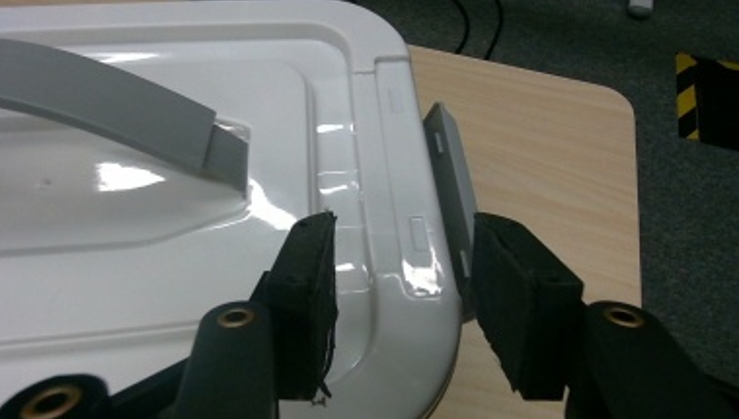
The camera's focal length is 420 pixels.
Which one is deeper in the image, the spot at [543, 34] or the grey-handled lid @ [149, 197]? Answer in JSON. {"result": "spot at [543, 34]"}
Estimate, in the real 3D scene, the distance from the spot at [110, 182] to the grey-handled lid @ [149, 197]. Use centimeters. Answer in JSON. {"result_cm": 2.1}
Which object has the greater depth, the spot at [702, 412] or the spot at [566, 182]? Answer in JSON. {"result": "spot at [566, 182]"}
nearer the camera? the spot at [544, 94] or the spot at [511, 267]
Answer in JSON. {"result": "spot at [511, 267]"}
